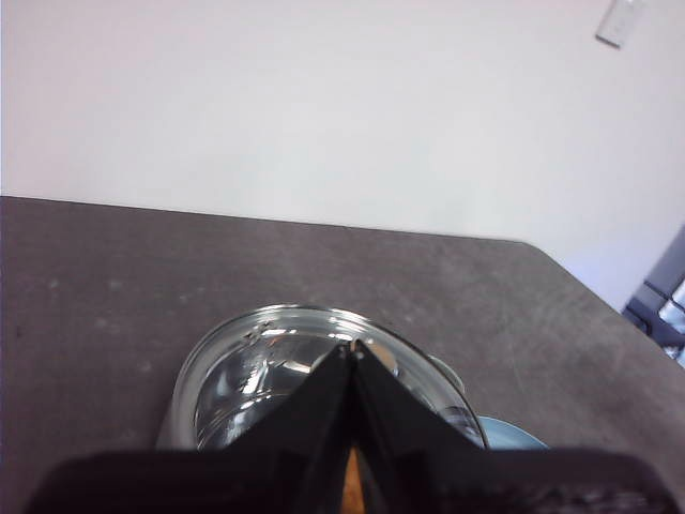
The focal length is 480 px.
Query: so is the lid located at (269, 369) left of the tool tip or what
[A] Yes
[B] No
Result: [A] Yes
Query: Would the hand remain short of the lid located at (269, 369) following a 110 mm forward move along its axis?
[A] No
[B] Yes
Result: [B] Yes
